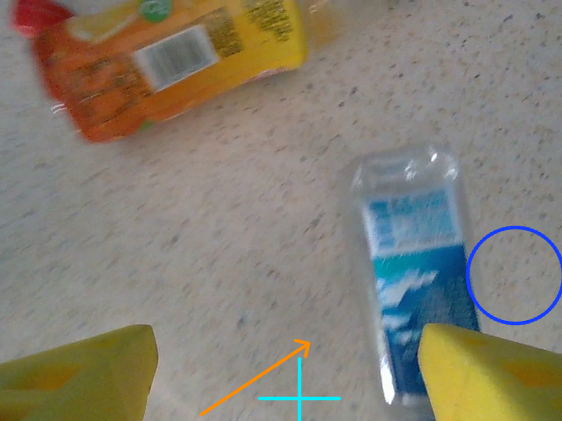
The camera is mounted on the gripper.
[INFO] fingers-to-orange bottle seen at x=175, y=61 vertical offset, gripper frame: Up 65 millimetres
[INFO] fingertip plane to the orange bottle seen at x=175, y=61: 107 millimetres
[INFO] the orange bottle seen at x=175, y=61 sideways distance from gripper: Left 52 millimetres
